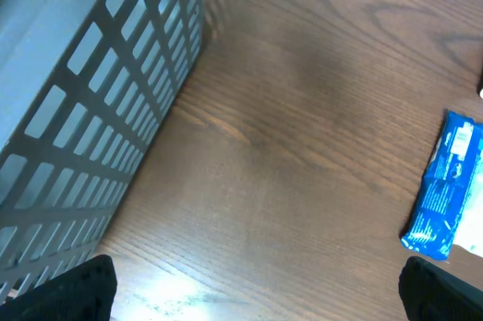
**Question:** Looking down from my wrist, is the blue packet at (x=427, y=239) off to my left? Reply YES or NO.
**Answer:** NO

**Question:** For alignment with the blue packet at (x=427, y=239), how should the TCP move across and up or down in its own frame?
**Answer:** right by 20.9 centimetres, then down by 16.7 centimetres

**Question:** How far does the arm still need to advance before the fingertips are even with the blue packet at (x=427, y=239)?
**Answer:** about 21.7 centimetres

